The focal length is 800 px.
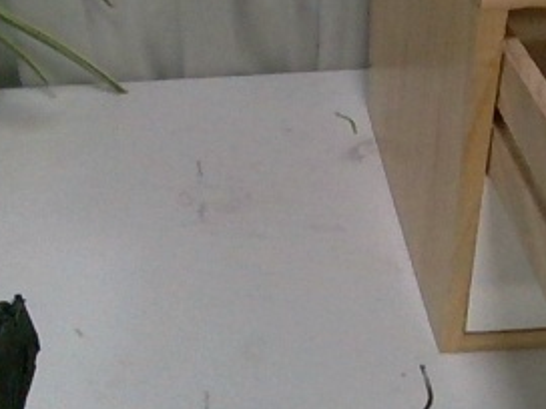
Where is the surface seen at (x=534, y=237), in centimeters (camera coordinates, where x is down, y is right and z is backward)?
(1.2, 9.8, -30.4)

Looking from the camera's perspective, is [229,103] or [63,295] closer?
[63,295]

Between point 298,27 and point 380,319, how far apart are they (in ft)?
0.96

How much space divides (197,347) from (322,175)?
172mm

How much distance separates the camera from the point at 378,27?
548mm

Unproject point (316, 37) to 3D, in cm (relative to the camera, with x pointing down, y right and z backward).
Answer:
(-14.0, 3.6, -65.8)

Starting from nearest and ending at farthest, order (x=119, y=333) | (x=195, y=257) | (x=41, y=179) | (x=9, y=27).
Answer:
(x=119, y=333), (x=195, y=257), (x=41, y=179), (x=9, y=27)

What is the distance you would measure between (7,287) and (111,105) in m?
0.21

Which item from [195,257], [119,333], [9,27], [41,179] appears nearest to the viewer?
[119,333]

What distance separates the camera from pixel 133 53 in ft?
2.16

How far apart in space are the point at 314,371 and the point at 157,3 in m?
0.34

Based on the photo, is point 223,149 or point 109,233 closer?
point 109,233

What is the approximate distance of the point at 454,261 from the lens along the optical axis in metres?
0.39

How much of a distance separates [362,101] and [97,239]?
24.5 centimetres

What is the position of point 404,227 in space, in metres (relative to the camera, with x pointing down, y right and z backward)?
(0.013, 0.081, -0.500)

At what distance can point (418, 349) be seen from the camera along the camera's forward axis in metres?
0.43

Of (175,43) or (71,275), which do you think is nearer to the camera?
(71,275)

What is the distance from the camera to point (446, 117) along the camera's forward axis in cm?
37.5

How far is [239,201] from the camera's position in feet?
1.77

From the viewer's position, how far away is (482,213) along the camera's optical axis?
0.37 metres

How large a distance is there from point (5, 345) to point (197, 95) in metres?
0.57

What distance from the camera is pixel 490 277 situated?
39.5 cm

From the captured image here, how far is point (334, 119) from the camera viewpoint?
615 millimetres
